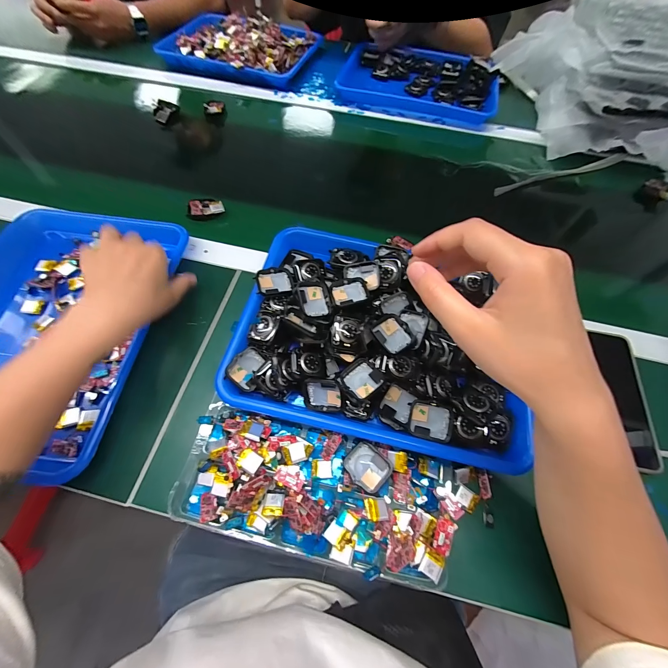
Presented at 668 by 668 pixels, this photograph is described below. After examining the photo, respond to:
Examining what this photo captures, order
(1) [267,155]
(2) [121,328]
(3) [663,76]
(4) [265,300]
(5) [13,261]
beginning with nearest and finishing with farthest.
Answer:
(2) [121,328] → (4) [265,300] → (5) [13,261] → (3) [663,76] → (1) [267,155]

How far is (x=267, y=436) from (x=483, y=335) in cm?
22.8

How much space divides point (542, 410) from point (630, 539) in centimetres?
11.0

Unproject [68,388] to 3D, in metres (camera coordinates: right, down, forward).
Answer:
(-0.229, 0.047, 0.258)

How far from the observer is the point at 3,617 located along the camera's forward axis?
0.194m

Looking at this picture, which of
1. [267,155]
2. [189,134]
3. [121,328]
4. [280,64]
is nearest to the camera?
[121,328]

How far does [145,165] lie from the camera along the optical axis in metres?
1.399

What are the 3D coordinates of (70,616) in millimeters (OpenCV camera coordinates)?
(-778, 833, 883)

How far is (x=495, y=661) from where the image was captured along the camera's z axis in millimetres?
507

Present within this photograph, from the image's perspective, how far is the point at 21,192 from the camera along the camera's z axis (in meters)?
1.152

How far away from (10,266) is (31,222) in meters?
0.069

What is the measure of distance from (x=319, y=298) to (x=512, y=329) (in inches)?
8.58

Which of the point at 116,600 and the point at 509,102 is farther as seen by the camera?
the point at 116,600

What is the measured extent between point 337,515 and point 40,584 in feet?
3.721

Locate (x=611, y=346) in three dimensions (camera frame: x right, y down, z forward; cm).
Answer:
(35.0, 1.6, 37.7)

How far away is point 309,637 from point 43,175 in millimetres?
1690

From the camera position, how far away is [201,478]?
298 millimetres

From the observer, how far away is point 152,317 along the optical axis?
30.5cm

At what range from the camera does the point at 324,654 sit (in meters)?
0.222

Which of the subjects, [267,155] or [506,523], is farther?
[267,155]

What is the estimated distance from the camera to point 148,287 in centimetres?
29.5

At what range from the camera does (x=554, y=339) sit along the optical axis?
0.153 metres

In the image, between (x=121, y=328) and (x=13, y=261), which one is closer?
(x=121, y=328)
